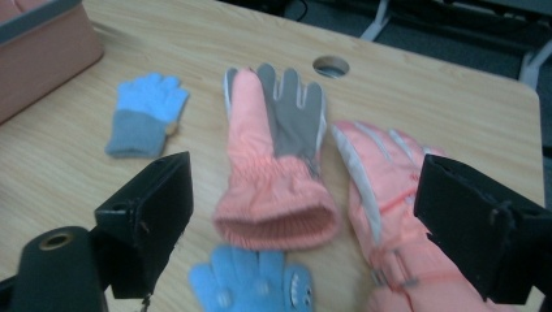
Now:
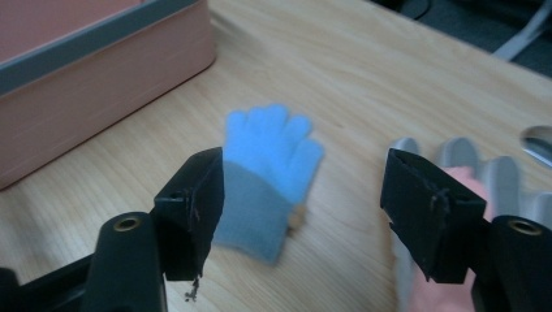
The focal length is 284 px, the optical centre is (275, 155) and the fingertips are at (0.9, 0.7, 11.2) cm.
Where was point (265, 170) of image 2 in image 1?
[148, 109]
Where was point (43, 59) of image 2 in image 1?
out of view
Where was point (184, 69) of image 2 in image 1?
[77, 62]
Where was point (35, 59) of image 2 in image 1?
out of view
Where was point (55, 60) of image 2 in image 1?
out of view
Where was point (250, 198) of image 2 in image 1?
[138, 124]
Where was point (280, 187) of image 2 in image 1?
[158, 116]
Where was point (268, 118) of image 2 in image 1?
[148, 82]
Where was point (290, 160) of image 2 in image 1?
[165, 101]
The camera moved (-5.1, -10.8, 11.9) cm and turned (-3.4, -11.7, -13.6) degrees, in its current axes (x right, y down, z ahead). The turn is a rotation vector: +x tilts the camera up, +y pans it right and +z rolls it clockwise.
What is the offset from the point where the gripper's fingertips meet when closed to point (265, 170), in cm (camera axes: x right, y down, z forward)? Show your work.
Match in image 1: (148, 109)
Lens distortion: small
Without the rotation = (148, 109) rotated by (3.4, 11.7, 13.6) degrees = (226, 74)
Disparity in y = 74 - 170 = -96 px
Pixels from centre = 74 - 155 = -81 px
Depth = (focal length * move down - pixels from centre * move ahead) / disparity = (284 * (-10.8) - (-81) * 11.9) / (-96) = (-3067.2 - (-963.9)) / (-96) = -2103.3 / (-96) = 21.9 cm
Right of the camera = (x - centre x) * depth / focal length = (265 - 275) * 21.9 / 284 = -0.8 cm
Down from the camera = (y - centre y) * depth / focal length = (170 - 155) * 21.9 / 284 = 1.2 cm
From the fingertips = (right, down, depth) - fingertips = (-0.8, 1.2, 21.9) - (0.9, 0.7, 11.2) = (-1.7, 0.5, 10.7) cm
Between the fingers? no
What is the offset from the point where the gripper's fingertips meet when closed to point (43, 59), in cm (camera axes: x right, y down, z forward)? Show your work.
Match in image 1: out of view, so can't triangulate
Estimated depth ≈ 18.4 cm
Right of the camera ≈ -15.2 cm
Down from the camera ≈ -6.3 cm
From the fingertips = (right, down, depth) - fingertips = (-15.2, -6.3, 18.4) - (0.9, 0.7, 11.2) = (-16.1, -7.0, 7.2) cm
Between the fingers? no
